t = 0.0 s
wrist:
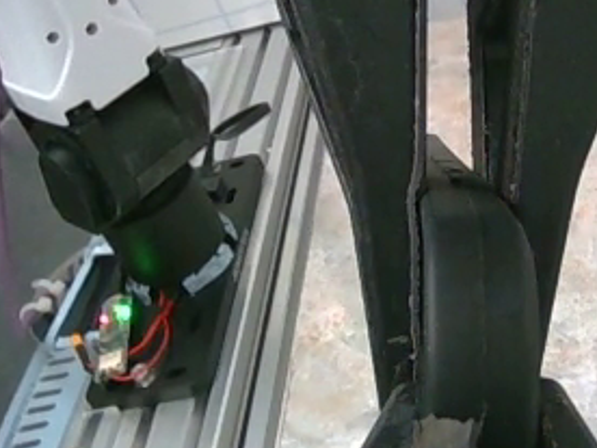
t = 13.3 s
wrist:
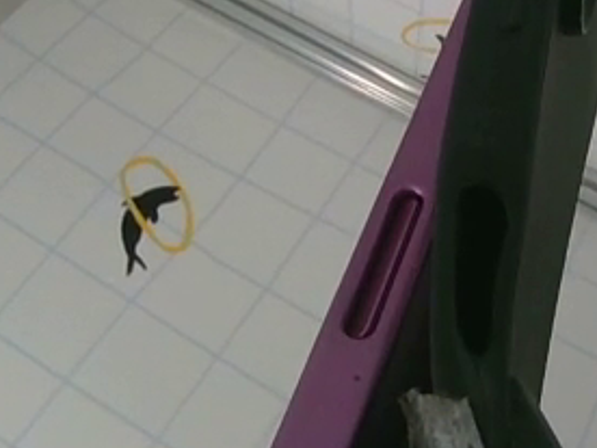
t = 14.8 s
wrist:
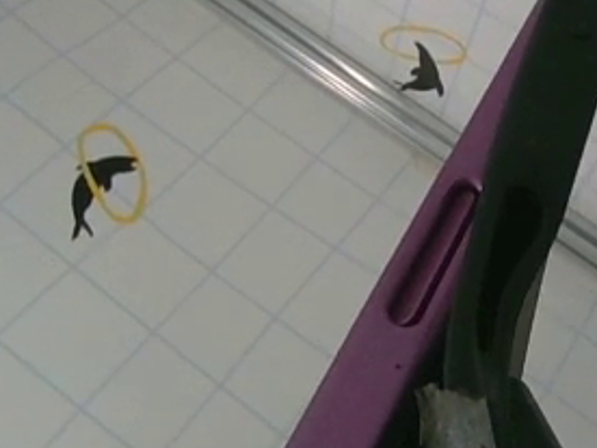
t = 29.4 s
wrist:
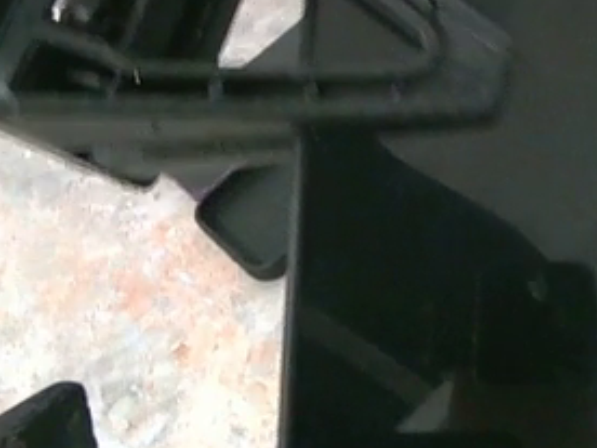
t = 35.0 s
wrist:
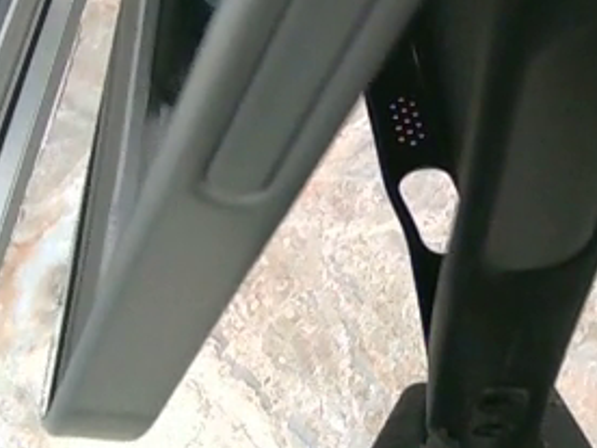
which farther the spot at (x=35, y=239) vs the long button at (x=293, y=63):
the spot at (x=35, y=239)
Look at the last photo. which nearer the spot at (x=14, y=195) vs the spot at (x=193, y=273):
the spot at (x=193, y=273)
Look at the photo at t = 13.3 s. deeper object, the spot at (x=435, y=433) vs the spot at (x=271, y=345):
the spot at (x=271, y=345)
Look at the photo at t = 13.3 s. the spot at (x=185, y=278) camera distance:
84 cm
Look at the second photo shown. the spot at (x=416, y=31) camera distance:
82 cm
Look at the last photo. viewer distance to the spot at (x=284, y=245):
32 cm
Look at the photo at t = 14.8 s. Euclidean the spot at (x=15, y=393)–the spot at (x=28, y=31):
37 cm
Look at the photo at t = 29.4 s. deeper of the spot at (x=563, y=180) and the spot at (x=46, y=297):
the spot at (x=46, y=297)
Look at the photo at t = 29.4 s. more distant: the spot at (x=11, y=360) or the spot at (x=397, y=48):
the spot at (x=11, y=360)
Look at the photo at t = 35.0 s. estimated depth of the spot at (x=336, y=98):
6 cm
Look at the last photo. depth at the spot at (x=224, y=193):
7 cm
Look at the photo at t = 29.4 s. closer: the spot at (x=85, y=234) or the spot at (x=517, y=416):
the spot at (x=517, y=416)
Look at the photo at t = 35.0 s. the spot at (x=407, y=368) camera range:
29 cm
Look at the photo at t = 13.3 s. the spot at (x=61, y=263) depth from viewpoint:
85 cm
